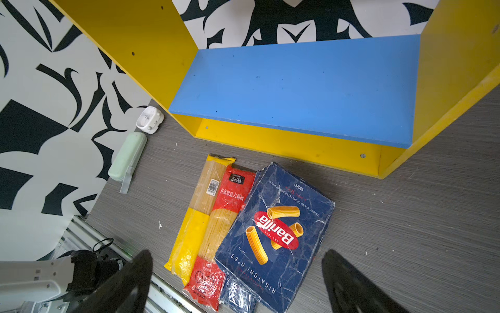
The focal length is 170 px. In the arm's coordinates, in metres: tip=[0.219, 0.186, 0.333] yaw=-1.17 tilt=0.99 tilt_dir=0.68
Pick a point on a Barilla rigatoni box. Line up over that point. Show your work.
Barilla rigatoni box: at (278, 233)
Spot straight below the gripper: (292, 253)
Error right in the image ≈ -0.019 m
Error up in the image ≈ 0.030 m
Image right, in the arm's axes = (cos(yaw), sin(yaw)) = (cos(-1.17), sin(-1.17)) = (0.390, -0.921)
Image up, in the arm's axes = (-sin(yaw), cos(yaw)) = (0.921, 0.390)
Move = error right · image right + error up · image up = -0.019 · (0.390, -0.921) + 0.030 · (0.921, 0.390) = (0.020, 0.029) m
Target = tip + move = (0.219, 0.186) + (0.020, 0.029) = (0.239, 0.215) m
Distance to move = √(0.020² + 0.029²) = 0.035 m
Already lined up (within 0.02 m)? 0.035 ≥ 0.02, so no
